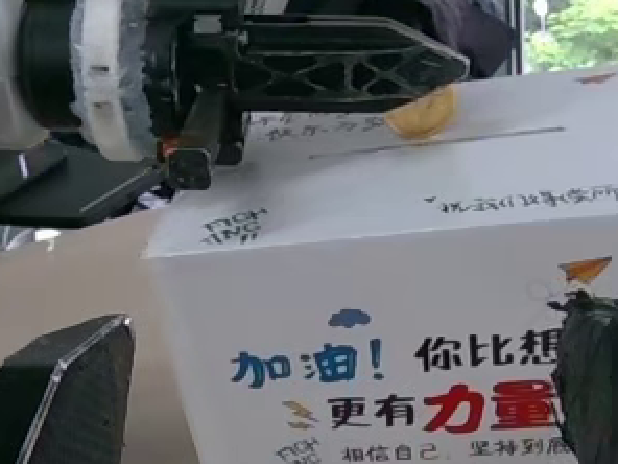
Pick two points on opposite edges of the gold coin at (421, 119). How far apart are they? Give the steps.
Actual span ≈ 2.4 cm
Endpoints: (394, 132), (459, 103)
Span in pixels = √((459 − 394)² + (132 − 103)²) = 71 px
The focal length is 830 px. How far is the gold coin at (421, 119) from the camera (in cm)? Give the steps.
Depth = focal length × actual span ÷ span in pixels = 830 × 2.4 ÷ 71 = 28.1 cm
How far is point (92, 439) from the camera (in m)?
0.09
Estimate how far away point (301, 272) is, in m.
0.23
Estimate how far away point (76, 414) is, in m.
0.08
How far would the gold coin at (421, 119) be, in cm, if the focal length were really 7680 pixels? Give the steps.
Depth = focal length × actual span ÷ span in pixels = 7680 × 2.4 ÷ 71 = 259.6 cm
